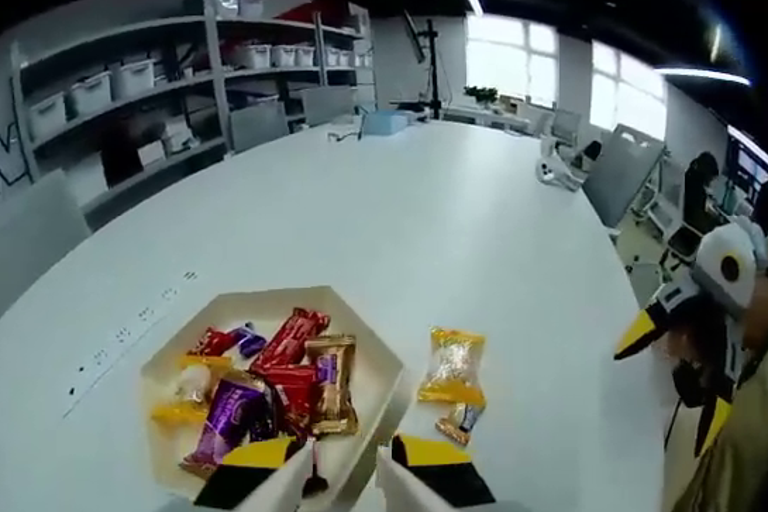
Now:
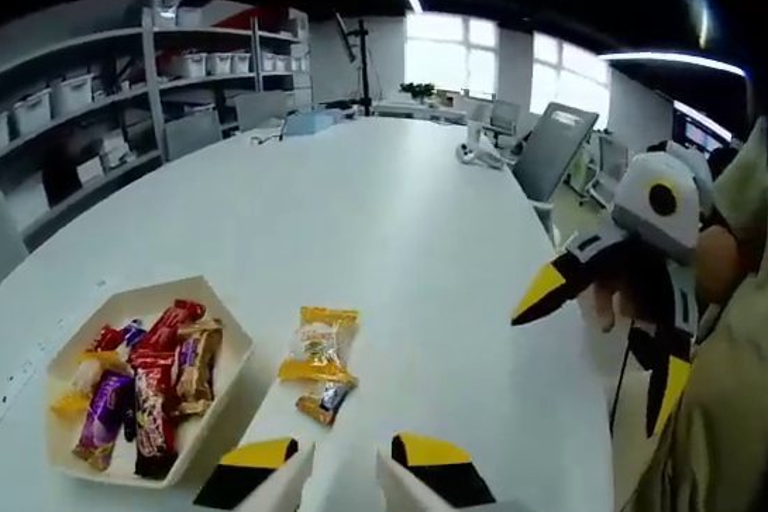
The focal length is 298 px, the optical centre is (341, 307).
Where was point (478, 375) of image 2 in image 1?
[577, 403]
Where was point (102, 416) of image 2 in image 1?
[223, 431]
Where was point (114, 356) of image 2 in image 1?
[226, 362]
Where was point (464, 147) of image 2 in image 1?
[544, 166]
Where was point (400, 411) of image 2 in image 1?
[521, 432]
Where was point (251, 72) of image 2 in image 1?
[315, 66]
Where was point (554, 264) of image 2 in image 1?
[647, 311]
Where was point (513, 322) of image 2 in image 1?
[615, 357]
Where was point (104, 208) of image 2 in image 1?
[176, 193]
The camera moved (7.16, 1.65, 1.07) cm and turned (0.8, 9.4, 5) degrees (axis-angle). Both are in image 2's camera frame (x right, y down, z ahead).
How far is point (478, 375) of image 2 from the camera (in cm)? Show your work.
Same point in image 1: (577, 403)
Lens distortion: too large to triangulate
Depth by eye ≈ 20.3 cm
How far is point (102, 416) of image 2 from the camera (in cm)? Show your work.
Same point in image 1: (223, 431)
Lens distortion: too large to triangulate
Depth by eye ≈ 15.0 cm
